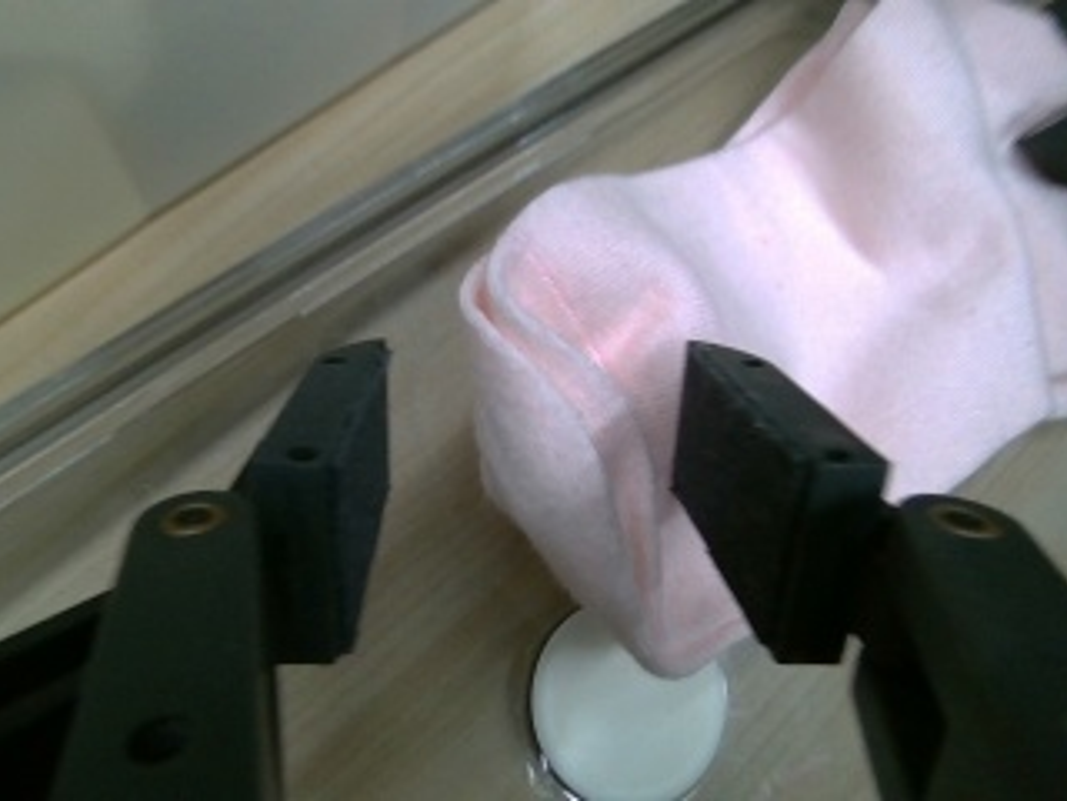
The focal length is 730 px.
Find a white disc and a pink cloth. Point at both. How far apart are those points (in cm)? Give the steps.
White disc: pixel (625, 725), depth ≈ 12.6 cm
Pink cloth: pixel (861, 248), depth ≈ 13.3 cm
Gap in the image plane ≈ 9.6 cm
Depth gap = 13.3 - 12.6 = 0.7 cm
Total distance = √(gap in the image plane² + depth gap²) = √(9.6² + 0.7²) = 9.6 cm
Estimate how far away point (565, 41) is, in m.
0.161
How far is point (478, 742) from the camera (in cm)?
12.6
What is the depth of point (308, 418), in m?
0.080
